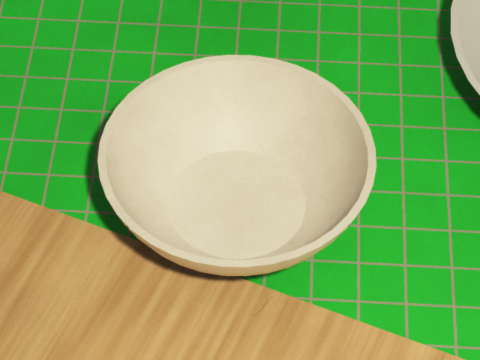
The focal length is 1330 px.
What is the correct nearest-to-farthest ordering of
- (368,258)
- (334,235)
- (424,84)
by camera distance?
1. (334,235)
2. (368,258)
3. (424,84)

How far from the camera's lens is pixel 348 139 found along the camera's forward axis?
510 mm

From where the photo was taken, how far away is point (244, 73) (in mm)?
527

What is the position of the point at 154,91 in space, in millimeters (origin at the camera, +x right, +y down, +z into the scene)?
(-33, -34, 518)

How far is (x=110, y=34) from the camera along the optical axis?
1.906ft

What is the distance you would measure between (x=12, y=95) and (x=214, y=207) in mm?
106

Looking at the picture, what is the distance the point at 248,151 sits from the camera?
20.98 inches

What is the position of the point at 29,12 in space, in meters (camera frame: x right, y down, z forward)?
(-0.093, -0.074, 0.589)

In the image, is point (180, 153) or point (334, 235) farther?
point (180, 153)

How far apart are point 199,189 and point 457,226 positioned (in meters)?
0.101

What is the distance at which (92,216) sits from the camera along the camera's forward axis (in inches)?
20.37

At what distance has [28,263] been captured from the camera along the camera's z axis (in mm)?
502

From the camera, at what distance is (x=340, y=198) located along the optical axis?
1.650ft

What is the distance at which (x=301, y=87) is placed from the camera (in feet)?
1.715

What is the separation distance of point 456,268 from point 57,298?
0.150m

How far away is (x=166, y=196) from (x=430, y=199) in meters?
0.104

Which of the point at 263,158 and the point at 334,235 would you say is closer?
the point at 334,235
